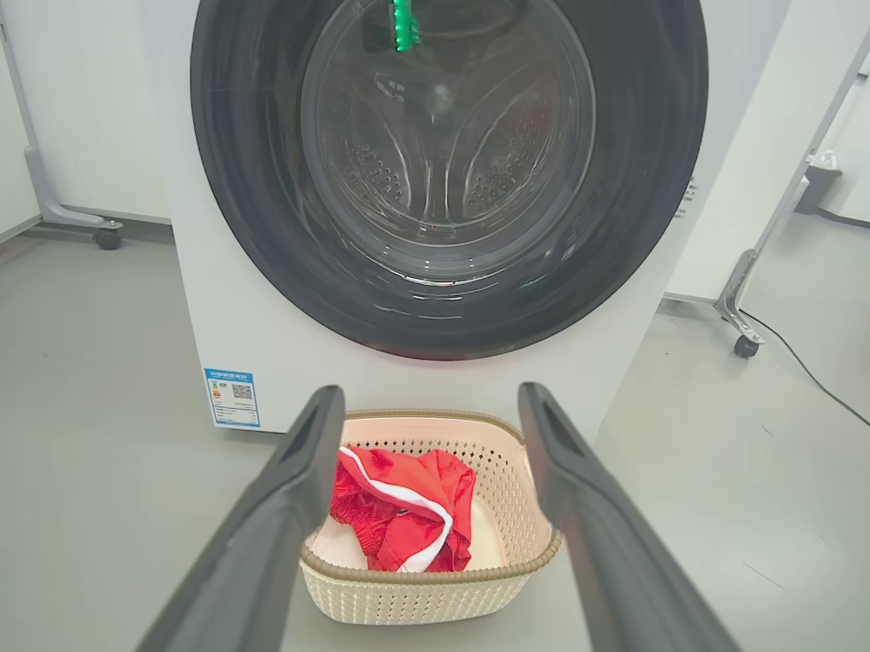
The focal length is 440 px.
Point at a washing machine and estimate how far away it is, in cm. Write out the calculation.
Location: (442, 157)
Edges: (171, 217), (692, 217)
Span in pixels = 692 - 171 = 521 px
Physical span: about 50.5 cm
Distance from the camera = focal length * physical span / span in pixels = 440 * 50.5 / 521 = 42.6 cm
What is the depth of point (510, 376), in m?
0.540
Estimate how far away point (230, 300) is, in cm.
46.9
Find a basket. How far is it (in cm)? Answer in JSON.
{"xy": [361, 597], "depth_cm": 37.2}
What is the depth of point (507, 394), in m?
0.555
